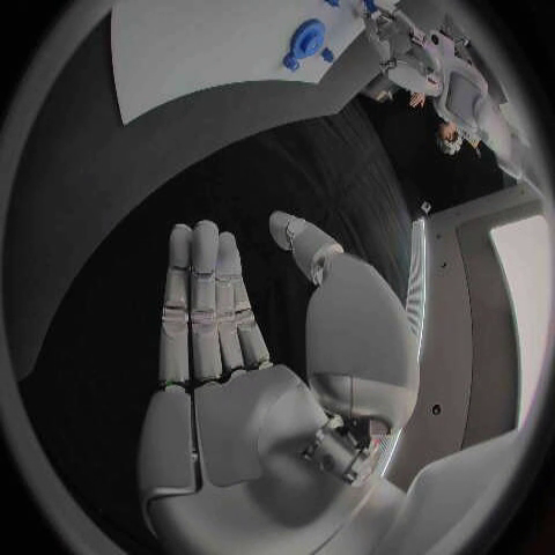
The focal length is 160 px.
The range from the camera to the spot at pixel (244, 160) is 632 millimetres.
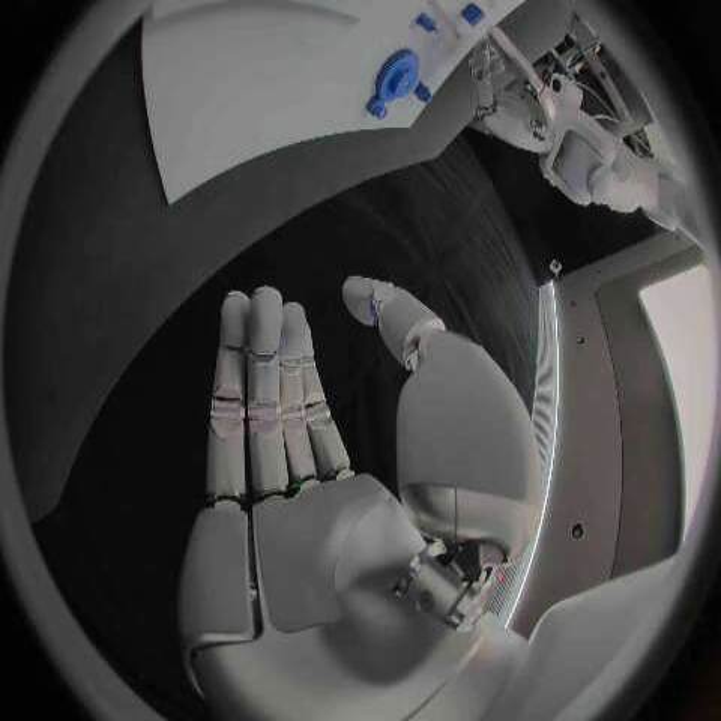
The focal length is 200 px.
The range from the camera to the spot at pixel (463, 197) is 1329 millimetres.
